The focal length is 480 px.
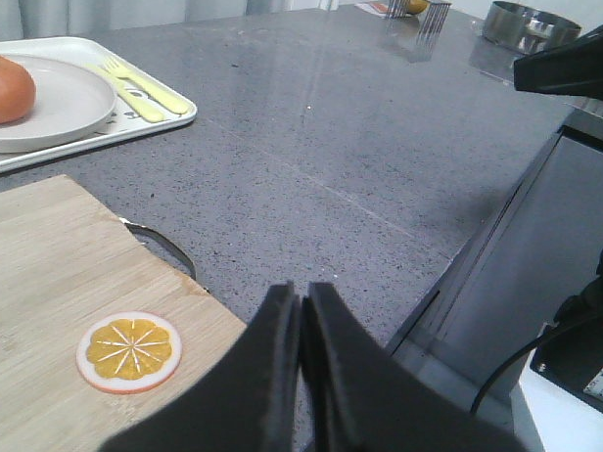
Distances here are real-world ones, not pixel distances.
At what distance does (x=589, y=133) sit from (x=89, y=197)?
934 millimetres

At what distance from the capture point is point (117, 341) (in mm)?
288

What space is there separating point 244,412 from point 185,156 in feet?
1.520

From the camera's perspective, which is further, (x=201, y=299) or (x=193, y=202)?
(x=193, y=202)

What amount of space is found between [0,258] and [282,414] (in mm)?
322

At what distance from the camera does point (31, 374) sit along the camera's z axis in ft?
0.872

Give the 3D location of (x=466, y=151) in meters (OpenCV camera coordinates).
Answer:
(0.228, -0.104, 0.663)

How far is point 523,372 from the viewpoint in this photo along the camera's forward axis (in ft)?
1.620

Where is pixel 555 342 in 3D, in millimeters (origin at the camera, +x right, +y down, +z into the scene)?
(253, 116, 488)

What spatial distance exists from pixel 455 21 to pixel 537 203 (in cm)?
67.4

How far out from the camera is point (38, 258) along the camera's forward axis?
33.1cm

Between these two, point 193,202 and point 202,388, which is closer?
point 202,388

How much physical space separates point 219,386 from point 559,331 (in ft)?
1.606

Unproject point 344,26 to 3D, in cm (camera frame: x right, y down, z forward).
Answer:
(9.8, -45.9, 109.0)

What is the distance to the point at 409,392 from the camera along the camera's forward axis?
0.238 ft

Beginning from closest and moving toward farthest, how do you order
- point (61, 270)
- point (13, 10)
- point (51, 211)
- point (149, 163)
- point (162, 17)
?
point (61, 270)
point (51, 211)
point (149, 163)
point (13, 10)
point (162, 17)

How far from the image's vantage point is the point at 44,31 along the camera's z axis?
2.256 ft

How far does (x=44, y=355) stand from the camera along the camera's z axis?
276mm

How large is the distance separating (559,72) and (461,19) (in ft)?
4.156

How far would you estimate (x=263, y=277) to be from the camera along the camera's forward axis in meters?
0.384

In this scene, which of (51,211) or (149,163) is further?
(149,163)

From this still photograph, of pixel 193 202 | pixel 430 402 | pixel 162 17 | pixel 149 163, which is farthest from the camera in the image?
pixel 162 17

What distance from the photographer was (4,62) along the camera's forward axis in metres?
0.452
